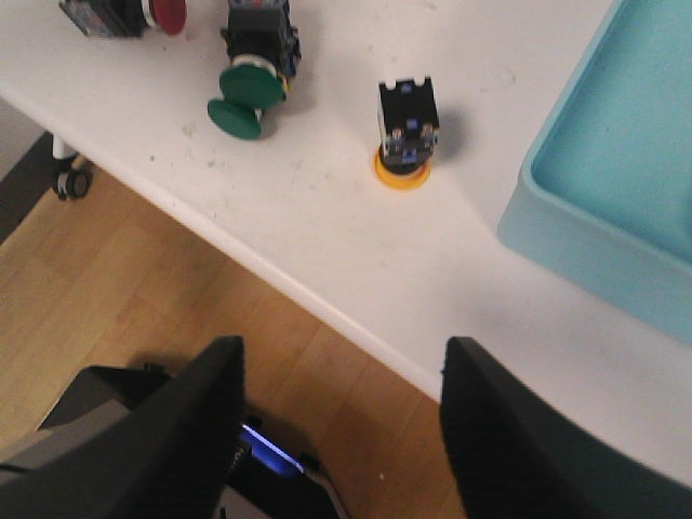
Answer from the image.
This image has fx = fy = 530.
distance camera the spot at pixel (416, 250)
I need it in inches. 13.5 in.
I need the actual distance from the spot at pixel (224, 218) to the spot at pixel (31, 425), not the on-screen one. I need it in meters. 0.927 m.
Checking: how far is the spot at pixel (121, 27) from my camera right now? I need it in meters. 0.373 m.
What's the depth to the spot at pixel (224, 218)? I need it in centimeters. 35.3 cm.
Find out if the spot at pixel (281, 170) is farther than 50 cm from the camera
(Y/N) N.
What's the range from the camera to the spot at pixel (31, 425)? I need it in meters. 1.031 m.
